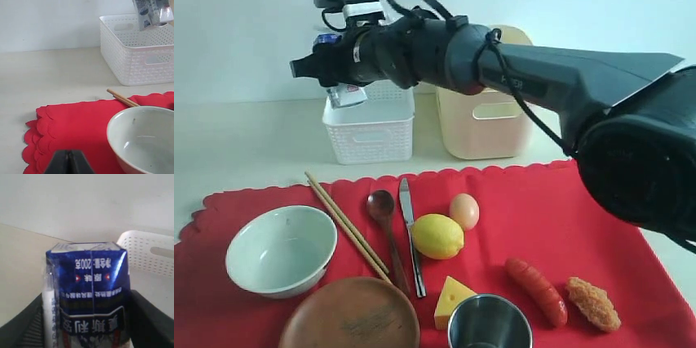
<question>How far away from the viewer does the red cloth seen at x=73, y=124 sit? Measure in centimetres. Roughly is fine.</question>
<answer>39 cm</answer>
